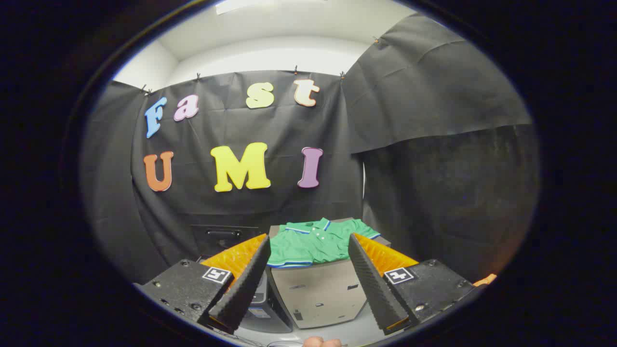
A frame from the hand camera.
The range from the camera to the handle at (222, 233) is 58cm.
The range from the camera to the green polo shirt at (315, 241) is 47cm.
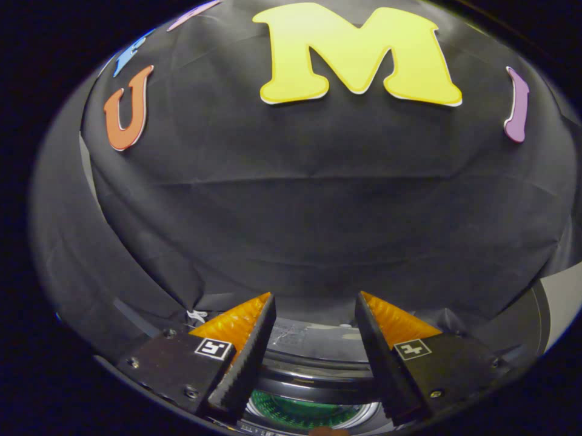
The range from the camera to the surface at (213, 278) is 69cm.
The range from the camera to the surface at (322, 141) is 33cm.
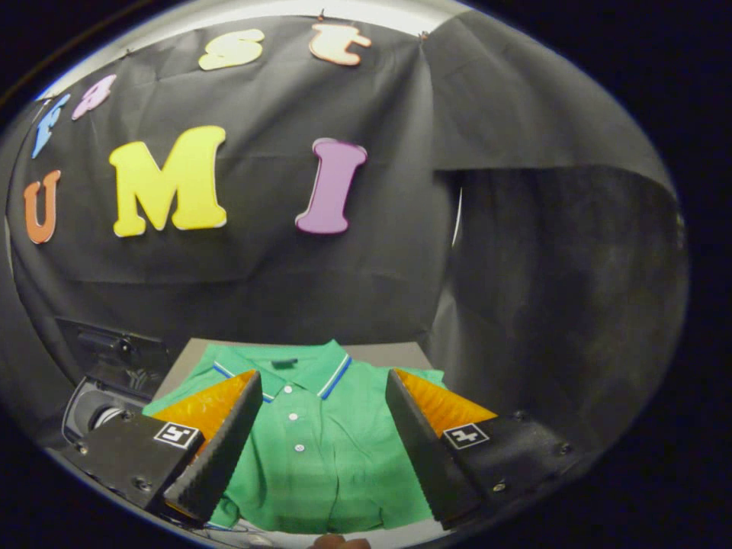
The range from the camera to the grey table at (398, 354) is 37cm.
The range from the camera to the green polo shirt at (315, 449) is 16cm.
